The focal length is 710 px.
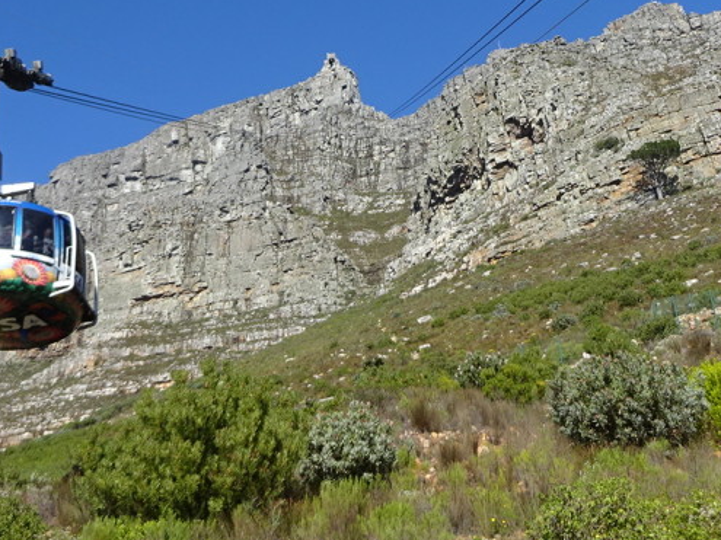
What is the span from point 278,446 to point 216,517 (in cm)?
147

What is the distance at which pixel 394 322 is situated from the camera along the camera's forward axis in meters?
44.7

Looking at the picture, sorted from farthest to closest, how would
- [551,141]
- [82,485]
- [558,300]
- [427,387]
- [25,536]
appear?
[551,141], [558,300], [427,387], [82,485], [25,536]

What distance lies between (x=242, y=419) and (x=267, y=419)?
0.42 meters

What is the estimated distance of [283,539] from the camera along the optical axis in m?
9.29

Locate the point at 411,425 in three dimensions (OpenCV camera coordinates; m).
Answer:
(1.03, 3.18, 14.84)

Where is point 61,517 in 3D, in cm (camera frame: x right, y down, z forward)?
(-483, 398, 1155)

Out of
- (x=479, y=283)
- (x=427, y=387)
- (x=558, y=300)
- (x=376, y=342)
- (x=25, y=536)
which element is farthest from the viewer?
(x=479, y=283)

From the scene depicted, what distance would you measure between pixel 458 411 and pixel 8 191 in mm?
9670

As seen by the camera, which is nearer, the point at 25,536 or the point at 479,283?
the point at 25,536

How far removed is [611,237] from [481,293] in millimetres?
9545

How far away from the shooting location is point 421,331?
37195 millimetres

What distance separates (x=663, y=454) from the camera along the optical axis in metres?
10.6

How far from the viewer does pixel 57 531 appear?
9665mm

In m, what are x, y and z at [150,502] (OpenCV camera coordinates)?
(-2.91, 3.21, 9.92)

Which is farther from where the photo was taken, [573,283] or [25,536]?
[573,283]

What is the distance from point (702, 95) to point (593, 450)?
59.9 meters

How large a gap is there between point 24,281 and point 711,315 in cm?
1663

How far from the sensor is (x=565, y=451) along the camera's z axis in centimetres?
1141

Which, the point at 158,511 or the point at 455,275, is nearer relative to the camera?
the point at 158,511

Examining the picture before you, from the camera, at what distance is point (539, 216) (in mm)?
63264

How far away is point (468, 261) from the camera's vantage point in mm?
63033

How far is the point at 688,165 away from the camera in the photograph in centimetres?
5675
